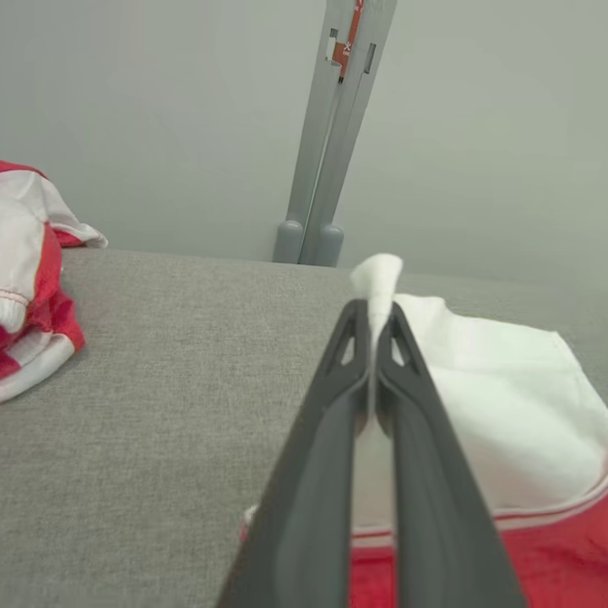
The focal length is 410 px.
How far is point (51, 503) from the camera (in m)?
0.159
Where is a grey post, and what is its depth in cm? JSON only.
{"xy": [334, 135], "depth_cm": 55.9}
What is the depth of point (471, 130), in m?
0.595
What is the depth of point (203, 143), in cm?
52.7
